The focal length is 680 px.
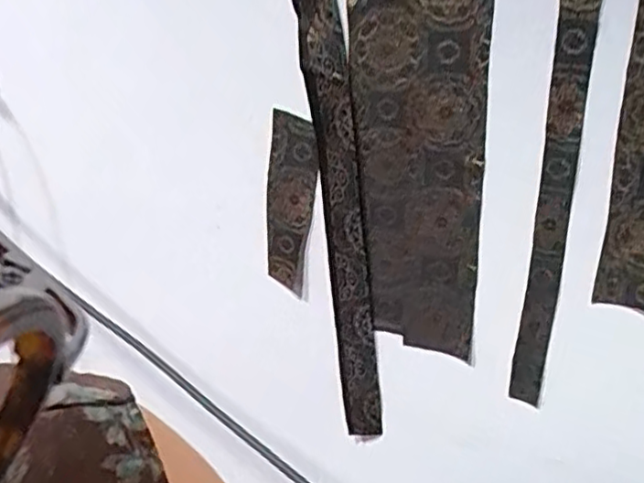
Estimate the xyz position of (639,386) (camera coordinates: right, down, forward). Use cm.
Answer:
(26.8, 12.2, 57.1)

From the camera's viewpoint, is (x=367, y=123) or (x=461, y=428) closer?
(x=367, y=123)

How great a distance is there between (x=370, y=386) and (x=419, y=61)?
325 mm

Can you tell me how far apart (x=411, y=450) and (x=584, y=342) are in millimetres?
218

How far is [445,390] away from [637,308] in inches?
7.77

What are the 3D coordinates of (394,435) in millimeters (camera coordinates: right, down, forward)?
(75, 201, 699)

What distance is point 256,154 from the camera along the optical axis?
0.651 meters

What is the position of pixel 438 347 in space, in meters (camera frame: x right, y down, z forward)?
(0.109, 0.099, 0.635)

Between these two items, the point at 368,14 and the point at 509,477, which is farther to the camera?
the point at 509,477

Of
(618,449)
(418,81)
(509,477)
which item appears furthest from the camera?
(509,477)

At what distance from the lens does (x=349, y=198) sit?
0.612 meters

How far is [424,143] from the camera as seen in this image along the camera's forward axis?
22.46 inches

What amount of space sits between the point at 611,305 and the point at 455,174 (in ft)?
0.550

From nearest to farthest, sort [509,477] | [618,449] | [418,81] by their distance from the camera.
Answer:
[418,81]
[618,449]
[509,477]

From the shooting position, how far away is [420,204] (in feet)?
1.927

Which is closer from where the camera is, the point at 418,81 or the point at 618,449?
the point at 418,81

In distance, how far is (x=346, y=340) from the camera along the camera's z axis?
66.6 cm

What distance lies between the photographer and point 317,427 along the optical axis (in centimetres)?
72.9

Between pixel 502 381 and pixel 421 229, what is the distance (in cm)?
16.4

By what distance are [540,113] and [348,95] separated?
159mm

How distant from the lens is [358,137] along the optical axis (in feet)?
1.955

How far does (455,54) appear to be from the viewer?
0.514 metres

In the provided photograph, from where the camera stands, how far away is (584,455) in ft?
2.025
